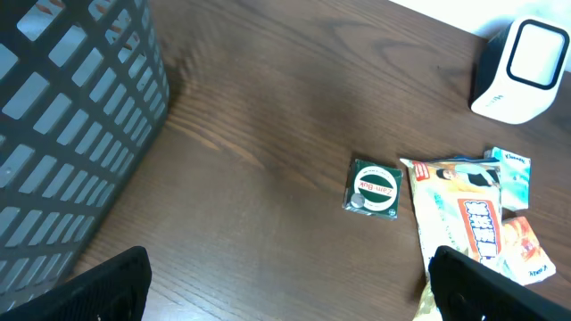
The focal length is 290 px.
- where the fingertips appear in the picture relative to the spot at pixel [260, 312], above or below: above
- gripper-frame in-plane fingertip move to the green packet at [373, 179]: 10.6 cm right, 10.7 cm down
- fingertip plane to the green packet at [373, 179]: 24.2 cm
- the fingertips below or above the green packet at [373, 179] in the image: below
